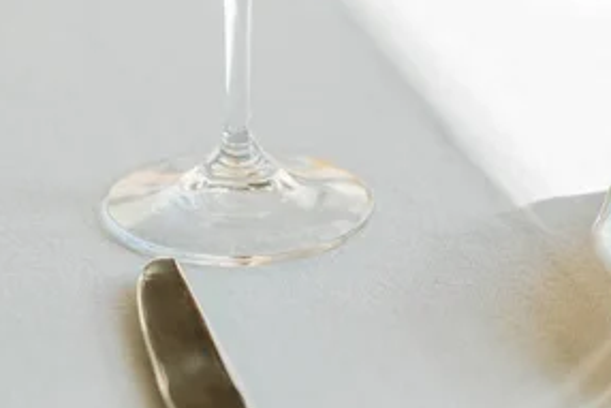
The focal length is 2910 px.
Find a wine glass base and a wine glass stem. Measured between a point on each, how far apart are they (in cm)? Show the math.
Wine glass base: pixel (236, 212), depth ≈ 85.9 cm
Wine glass stem: pixel (238, 41), depth ≈ 86.7 cm
Gap across the image ≈ 5.0 cm
Depth gap = 86.7 − 85.9 = 0.8 cm
Straight-line distance = √(gap across the image² + depth gap²) = √(5.0² + 0.8²) = 5.1 cm
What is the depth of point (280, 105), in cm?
95.5
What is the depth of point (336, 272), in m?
0.829
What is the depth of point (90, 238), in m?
0.852
